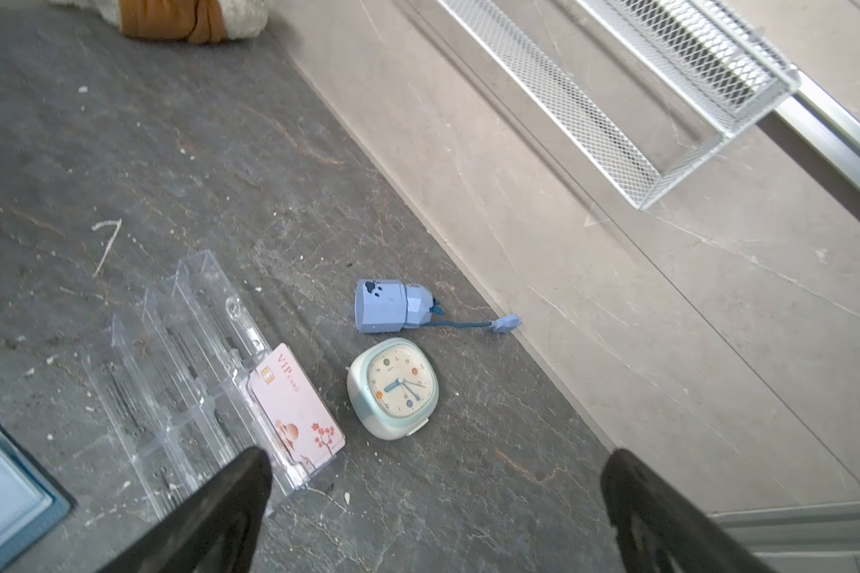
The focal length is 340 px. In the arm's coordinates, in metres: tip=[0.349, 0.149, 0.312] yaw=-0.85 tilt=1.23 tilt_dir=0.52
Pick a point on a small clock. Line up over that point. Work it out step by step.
Small clock: pixel (394, 391)
Going straight down, the gripper lands at: (264, 547)
Offset right in the image ≈ 0.093 m
Offset up in the image ≈ 0.133 m
Image right, in the arm's axes = (cos(yaw), sin(yaw)) = (cos(-0.85), sin(-0.85)) = (0.660, -0.751)
Image up, in the arm's axes = (-sin(yaw), cos(yaw)) = (0.751, 0.660)
Move = offset right · image right + offset up · image up = 0.093 · (0.660, -0.751) + 0.133 · (0.751, 0.660) = (0.161, 0.018) m
Goal = tip + move = (0.349, 0.149) + (0.161, 0.018) = (0.510, 0.167) m
Distance to move = √(0.161² + 0.018²) = 0.162 m
Lined up to begin with (within 0.02 m)? 0.162 ≥ 0.02, so no
